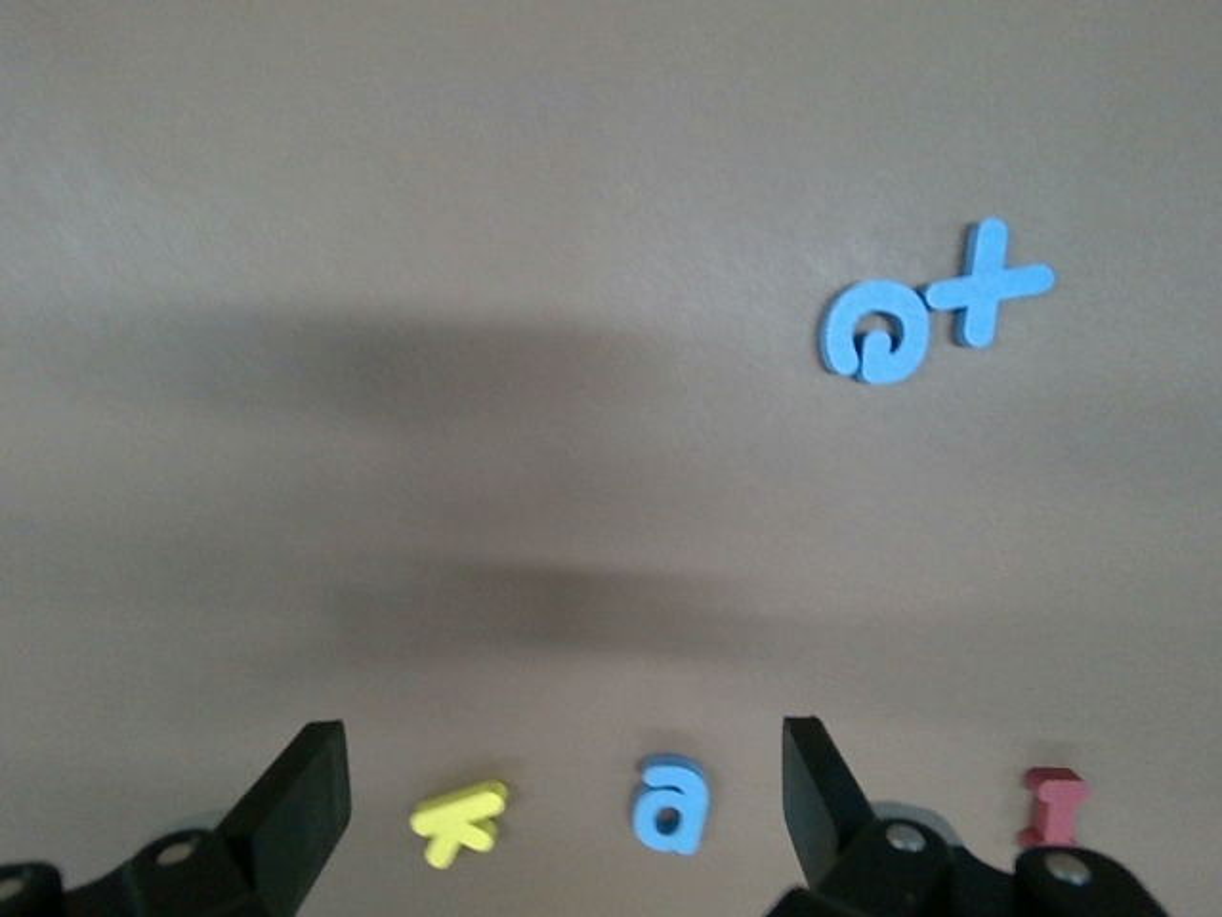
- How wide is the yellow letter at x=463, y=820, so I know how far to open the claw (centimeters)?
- 2.2cm
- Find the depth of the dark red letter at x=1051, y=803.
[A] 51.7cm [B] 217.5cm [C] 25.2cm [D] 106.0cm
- C
